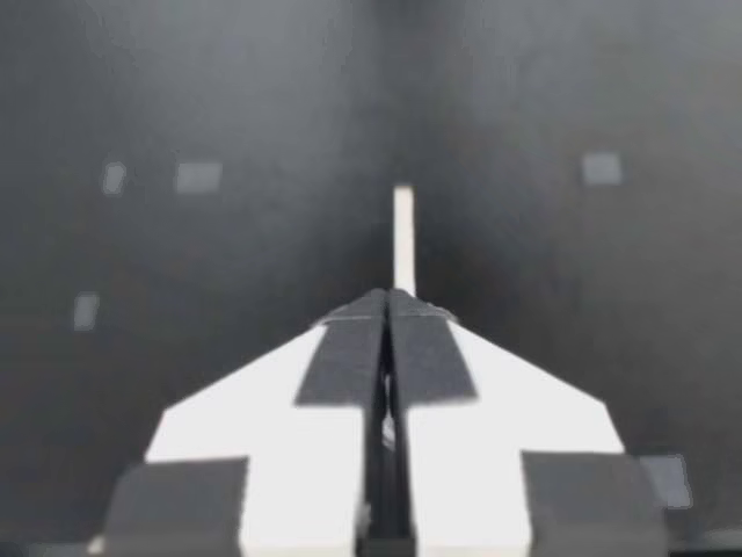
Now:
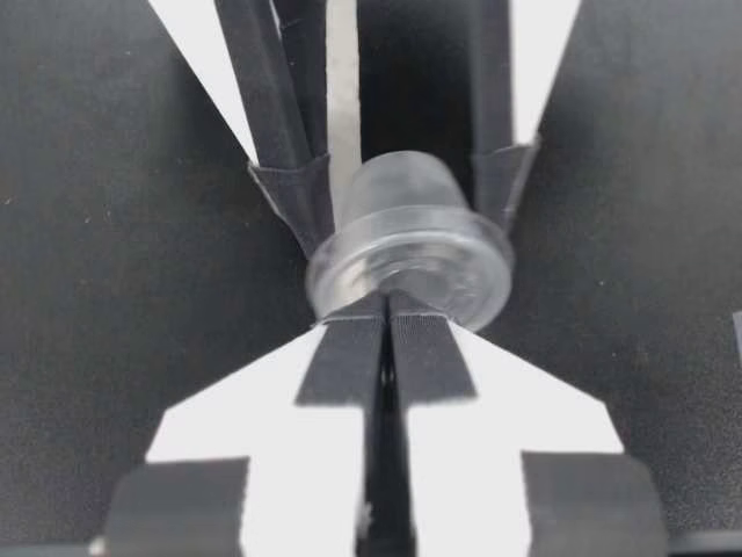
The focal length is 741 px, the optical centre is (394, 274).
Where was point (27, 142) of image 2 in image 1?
[218, 342]
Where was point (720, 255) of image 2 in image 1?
[629, 422]
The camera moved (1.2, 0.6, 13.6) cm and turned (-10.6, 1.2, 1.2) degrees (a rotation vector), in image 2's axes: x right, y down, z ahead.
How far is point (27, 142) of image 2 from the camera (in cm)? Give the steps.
Match in image 1: (218, 342)
Lens distortion: small
Corrected for the turn = (218, 342) rotated by (10.6, -1.2, -1.2) degrees = (202, 208)
Parallax in x = 202 - 27 = 175 px
Pixels from centre = 202 - 394 = -192 px
Depth = (focal length × move right - pixels from centre × move ahead) / parallax = (741 × 1.2 - (-192) × 13.6) / 175 = (889.2 - (-2611.2)) / 175 = 3500.4 / 175 = 20.0 cm
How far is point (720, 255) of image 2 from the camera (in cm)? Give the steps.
Match in image 1: (629, 422)
Lens distortion: small
Corrected for the turn = (629, 422) rotated by (10.6, -1.2, -1.2) degrees = (609, 278)
Parallax in x = 609 - 720 = -111 px
Pixels from centre = 609 - 394 = 215 px
Depth = (focal length × move right - pixels from centre × move ahead) / parallax = (741 × 1.2 - 215 × 13.6) / (-111) = (889.2 - 2924) / (-111) = -2034.8 / (-111) = 18.3 cm
